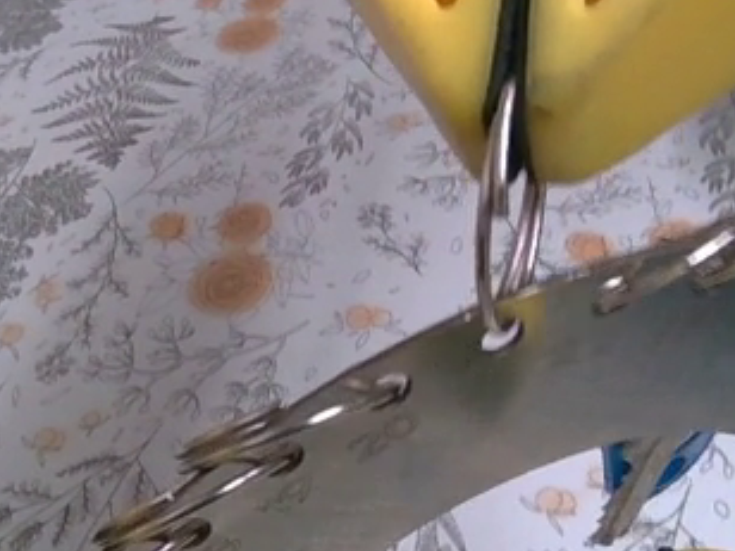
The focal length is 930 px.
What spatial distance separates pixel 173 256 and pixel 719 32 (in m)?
0.389

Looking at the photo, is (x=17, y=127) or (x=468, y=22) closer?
(x=468, y=22)

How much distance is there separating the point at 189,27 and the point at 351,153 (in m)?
0.183

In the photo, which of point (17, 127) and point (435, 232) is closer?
point (435, 232)

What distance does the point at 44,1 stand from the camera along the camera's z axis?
649mm

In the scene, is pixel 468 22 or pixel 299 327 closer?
pixel 468 22

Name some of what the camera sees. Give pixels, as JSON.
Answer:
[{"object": "blue-headed key", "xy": [657, 466]}, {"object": "keyring", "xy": [681, 375]}]

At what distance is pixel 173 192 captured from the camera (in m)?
0.481

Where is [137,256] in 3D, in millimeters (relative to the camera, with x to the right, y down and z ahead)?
(-113, -9, 450)

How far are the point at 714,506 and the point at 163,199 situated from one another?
29.5 cm

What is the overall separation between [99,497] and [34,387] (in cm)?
6.9

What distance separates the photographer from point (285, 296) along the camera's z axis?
1.377 feet

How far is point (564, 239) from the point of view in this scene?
42.7 cm

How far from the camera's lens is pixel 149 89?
552 millimetres

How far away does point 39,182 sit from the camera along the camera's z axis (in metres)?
0.499

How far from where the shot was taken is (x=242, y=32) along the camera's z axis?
1.917 feet

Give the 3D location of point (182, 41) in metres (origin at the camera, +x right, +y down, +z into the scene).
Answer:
(-0.119, -0.150, 0.586)

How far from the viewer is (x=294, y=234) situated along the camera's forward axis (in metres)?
0.447
